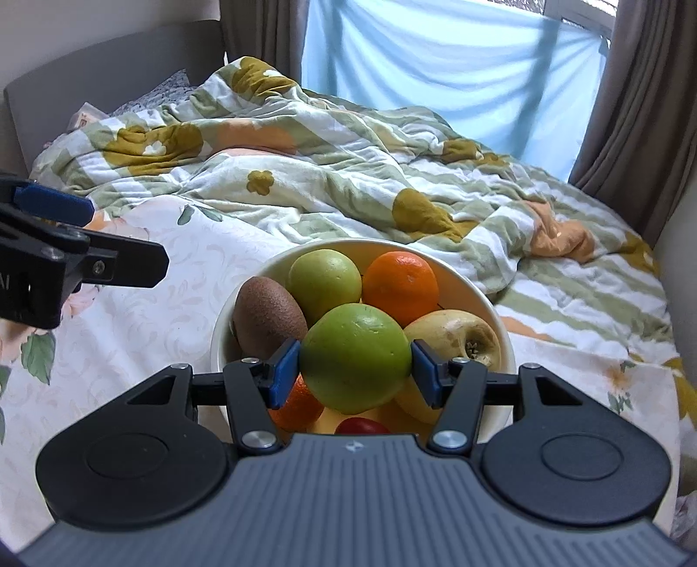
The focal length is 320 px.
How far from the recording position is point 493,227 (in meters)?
0.590

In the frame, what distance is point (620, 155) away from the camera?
82.8cm

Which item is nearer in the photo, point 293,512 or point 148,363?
point 293,512

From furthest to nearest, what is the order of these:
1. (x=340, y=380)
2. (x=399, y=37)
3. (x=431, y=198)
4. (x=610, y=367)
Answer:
(x=399, y=37), (x=431, y=198), (x=610, y=367), (x=340, y=380)

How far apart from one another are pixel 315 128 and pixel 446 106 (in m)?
0.725

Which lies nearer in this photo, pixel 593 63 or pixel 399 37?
pixel 593 63

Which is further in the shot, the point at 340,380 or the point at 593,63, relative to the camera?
the point at 593,63

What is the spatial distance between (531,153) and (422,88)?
54.1 centimetres

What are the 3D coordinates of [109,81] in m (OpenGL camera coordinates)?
(-0.918, 0.704, -0.811)

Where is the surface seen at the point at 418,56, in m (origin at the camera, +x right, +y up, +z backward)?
(0.280, 0.892, -1.141)

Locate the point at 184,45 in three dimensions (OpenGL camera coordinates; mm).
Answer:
(-754, 999, -1055)

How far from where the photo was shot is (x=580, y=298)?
557 millimetres

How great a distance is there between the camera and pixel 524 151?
1176 millimetres

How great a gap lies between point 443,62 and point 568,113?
0.559 m

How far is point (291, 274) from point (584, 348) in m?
0.462

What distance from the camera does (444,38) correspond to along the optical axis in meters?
1.045

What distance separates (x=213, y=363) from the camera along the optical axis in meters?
0.174

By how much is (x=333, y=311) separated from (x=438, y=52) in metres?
1.371

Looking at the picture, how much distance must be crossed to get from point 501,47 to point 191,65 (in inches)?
52.56

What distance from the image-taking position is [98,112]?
0.758 m

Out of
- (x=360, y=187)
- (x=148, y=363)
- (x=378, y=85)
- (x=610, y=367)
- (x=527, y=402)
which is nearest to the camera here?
(x=527, y=402)

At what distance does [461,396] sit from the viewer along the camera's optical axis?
7.5 cm

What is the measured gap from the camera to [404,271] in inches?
8.80
